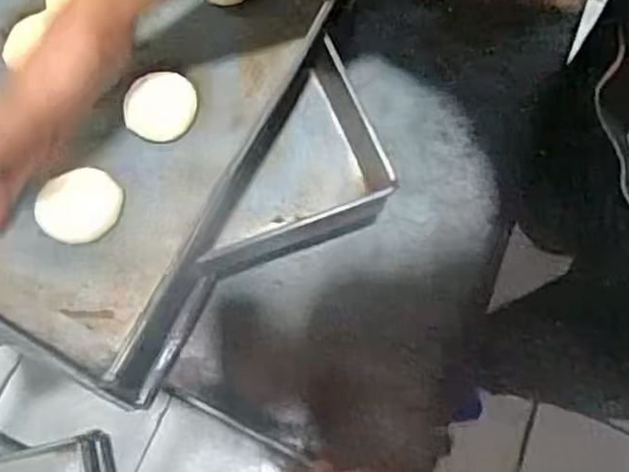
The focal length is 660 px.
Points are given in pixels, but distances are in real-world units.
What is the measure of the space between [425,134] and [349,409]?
0.861 feet

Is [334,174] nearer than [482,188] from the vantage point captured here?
Yes

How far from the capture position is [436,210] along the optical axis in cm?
63.2

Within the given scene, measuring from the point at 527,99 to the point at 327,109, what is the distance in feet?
0.72

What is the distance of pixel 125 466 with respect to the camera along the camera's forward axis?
48.65 inches

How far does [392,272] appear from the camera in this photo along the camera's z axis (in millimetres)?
616

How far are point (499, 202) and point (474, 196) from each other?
0.075 ft

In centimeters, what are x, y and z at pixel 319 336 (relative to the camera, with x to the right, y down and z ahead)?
(0.2, 8.3, 59.9)

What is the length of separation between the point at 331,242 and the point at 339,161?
79 millimetres

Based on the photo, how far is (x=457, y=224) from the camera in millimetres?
630

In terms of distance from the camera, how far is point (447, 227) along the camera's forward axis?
2.064 ft

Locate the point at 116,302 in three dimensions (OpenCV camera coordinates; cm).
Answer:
(-14.1, 4.7, 47.0)

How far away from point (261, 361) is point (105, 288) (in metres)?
0.17

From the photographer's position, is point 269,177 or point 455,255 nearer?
point 269,177

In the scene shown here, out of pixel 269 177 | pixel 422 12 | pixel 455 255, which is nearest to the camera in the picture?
pixel 269 177

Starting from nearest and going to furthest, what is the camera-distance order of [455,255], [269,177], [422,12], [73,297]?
[73,297] → [269,177] → [455,255] → [422,12]

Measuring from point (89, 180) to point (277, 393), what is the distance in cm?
23.7

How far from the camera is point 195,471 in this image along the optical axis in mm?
1251

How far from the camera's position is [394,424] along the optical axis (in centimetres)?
59.0

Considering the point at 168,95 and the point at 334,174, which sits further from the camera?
the point at 334,174

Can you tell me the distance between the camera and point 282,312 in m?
0.60

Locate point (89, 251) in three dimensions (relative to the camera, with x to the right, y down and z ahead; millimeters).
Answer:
(-165, 11, 477)

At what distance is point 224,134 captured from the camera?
0.51 metres
